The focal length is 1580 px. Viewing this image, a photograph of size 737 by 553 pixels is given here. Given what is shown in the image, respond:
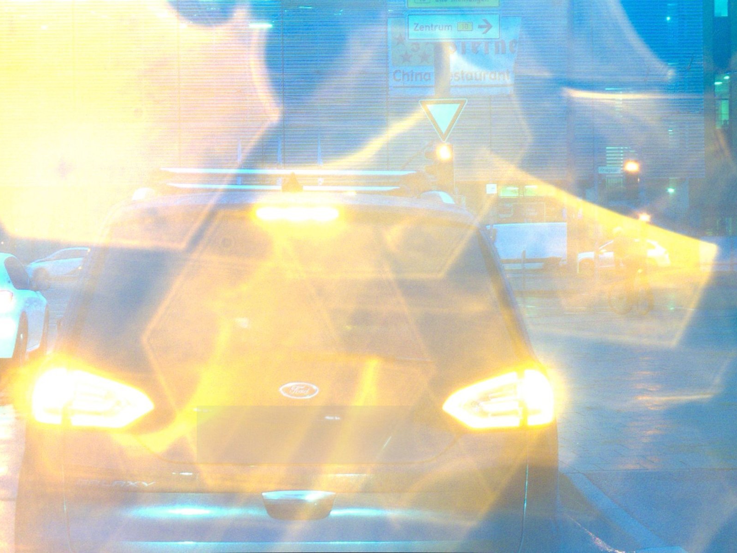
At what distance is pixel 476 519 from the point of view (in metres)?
4.71

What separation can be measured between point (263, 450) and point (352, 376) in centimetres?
35

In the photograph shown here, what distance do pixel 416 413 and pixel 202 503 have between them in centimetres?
69

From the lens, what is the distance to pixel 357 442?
15.6 feet

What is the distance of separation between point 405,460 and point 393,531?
0.69ft

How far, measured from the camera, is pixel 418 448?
471 cm

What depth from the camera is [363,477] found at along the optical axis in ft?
15.4

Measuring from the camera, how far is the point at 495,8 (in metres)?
27.1

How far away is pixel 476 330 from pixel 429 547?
2.15 feet

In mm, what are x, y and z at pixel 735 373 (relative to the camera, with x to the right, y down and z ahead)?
(3825, 1007, 16514)

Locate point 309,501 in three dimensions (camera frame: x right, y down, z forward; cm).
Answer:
(-17, 66, 468)

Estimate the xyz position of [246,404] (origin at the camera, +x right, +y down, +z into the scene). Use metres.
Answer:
(-0.37, 0.38, 4.73)

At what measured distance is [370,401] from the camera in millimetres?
4694

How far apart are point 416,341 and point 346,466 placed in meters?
0.42

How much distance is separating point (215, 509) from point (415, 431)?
64cm

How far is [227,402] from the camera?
468cm

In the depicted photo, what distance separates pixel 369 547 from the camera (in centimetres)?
469

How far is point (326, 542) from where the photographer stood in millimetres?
4676
